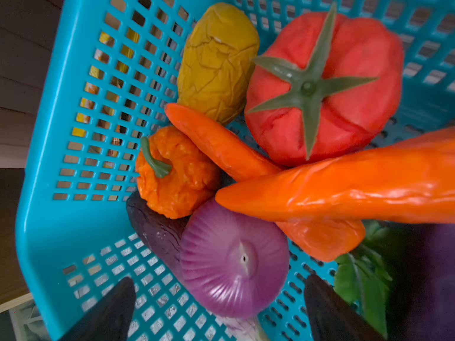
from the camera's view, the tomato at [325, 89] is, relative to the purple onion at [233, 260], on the right.
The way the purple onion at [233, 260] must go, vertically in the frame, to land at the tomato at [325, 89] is up.
